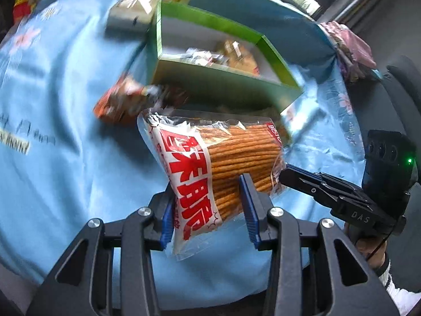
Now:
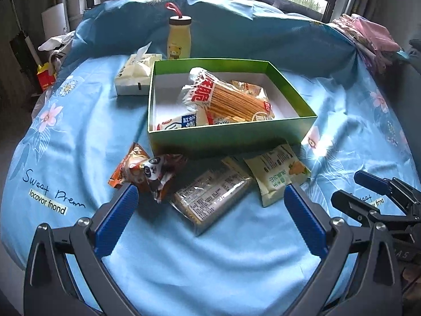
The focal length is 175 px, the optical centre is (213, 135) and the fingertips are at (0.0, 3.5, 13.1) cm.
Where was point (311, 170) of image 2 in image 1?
[291, 138]
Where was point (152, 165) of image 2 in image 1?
[157, 94]
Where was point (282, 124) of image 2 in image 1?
[270, 87]
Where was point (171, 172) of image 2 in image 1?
[172, 106]
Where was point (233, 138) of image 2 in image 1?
[229, 87]
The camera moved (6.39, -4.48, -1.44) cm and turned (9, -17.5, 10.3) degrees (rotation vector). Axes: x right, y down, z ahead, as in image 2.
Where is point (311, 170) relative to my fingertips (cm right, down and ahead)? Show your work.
Match in image 1: (291, 138)
Lens distortion: too large to triangulate
Depth: about 26.2 cm
Right of the camera: about 16.8 cm
Down from the camera: about 6.2 cm
Offset = (right, down, depth) - fingertips = (16.8, 6.2, 26.2) - (0.0, 3.5, 13.1) = (16.8, 2.7, 13.1) cm
Between the fingers? no
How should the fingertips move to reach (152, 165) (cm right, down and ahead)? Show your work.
Match in image 1: (157, 94)
Lens distortion: small
With the camera's turn undone = (157, 94) rotated by (-9, 17.5, -10.3) degrees = (209, 129)
Parallax in x = 209 - 152 = 57 px
Pixels from centre = 209 - 213 = -4 px
Depth = (focal length * move right - pixels from centre * move ahead) / parallax = (175 * 6.39 - (-4) * (-1.44)) / 57 = (1118.25 - 5.76) / 57 = 1112.49 / 57 = 19.5 cm
Right of the camera: about -7.1 cm
Down from the camera: about 3.6 cm
Offset = (right, down, depth) - fingertips = (-7.1, 3.6, 19.5) - (0.0, 3.5, 13.1) = (-7.1, 0.1, 6.4) cm
Between the fingers? no
